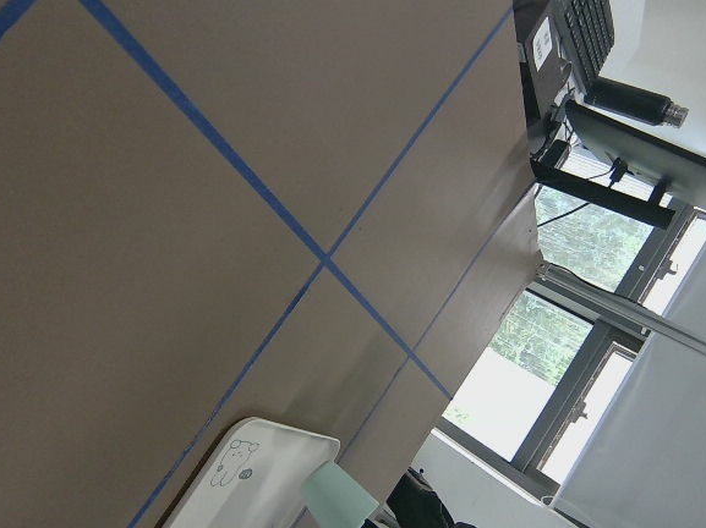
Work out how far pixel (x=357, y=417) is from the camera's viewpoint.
~93.5 centimeters
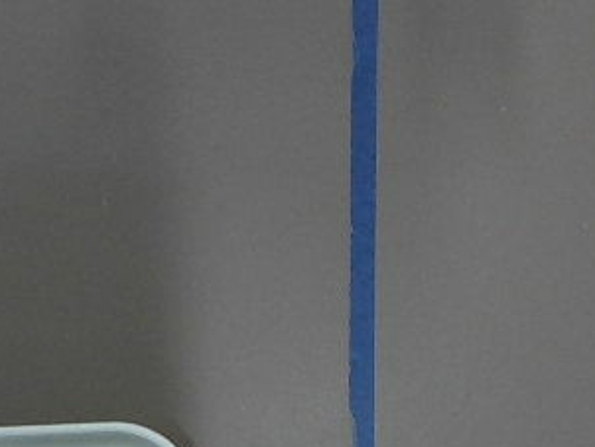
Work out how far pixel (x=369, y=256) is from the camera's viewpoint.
~36.3 centimeters
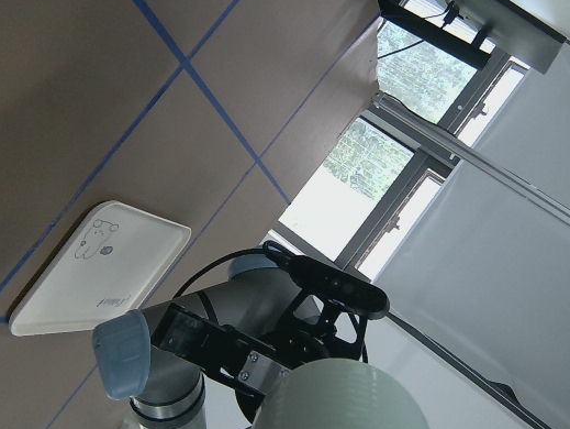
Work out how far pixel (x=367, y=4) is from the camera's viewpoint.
~98.4 centimeters
